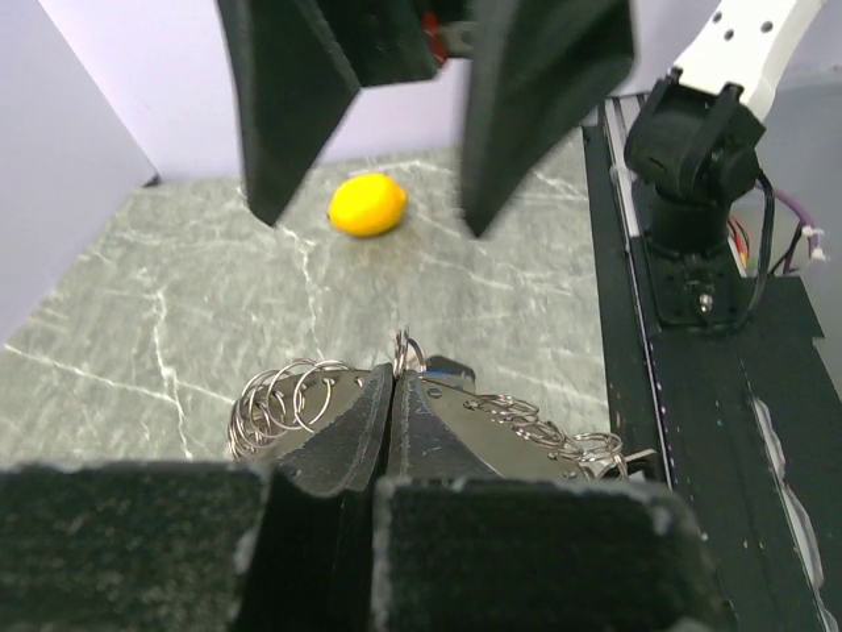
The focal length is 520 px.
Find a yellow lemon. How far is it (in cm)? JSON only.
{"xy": [367, 206], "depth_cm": 56.7}
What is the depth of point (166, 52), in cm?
70.7
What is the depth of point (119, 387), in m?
0.535
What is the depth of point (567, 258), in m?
0.504
